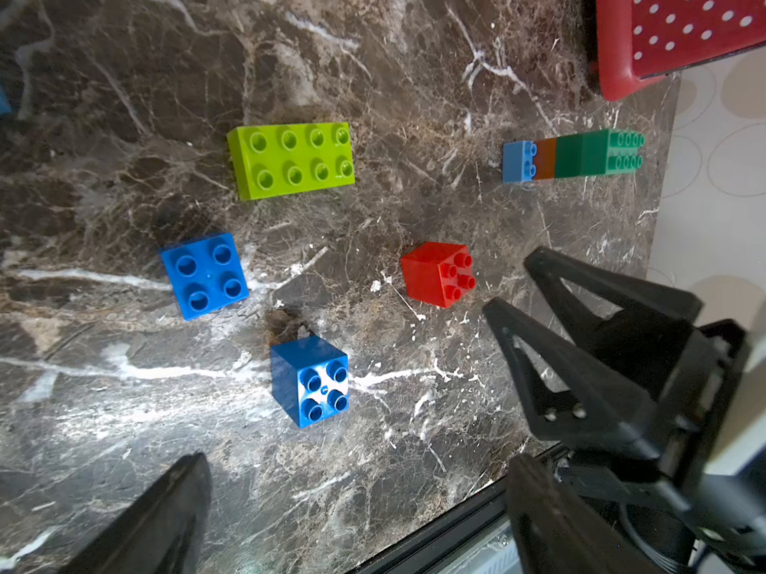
Q1. real length of the lime green oblong brick at column 294, row 159?
A: 32 millimetres
B: 66 millimetres
A1. B

Q2. Who's farther from the camera here, the flat blue square at column 203, row 276 or the red square brick at column 438, row 274?
A: the flat blue square
B: the red square brick
A2. B

Q3. Find the true width of the red square brick at column 438, row 274.
A: 49 millimetres
B: 83 millimetres
A3. A

Q4. How far into the scene is the blue cube at column 311, row 380, counting from the camera?
A: 125 millimetres
B: 175 millimetres
C: 89 millimetres
A4. B

Q5. In this picture, how far from the camera is the lime green oblong brick at column 294, row 159?
A: 341 millimetres
B: 176 millimetres
A5. B

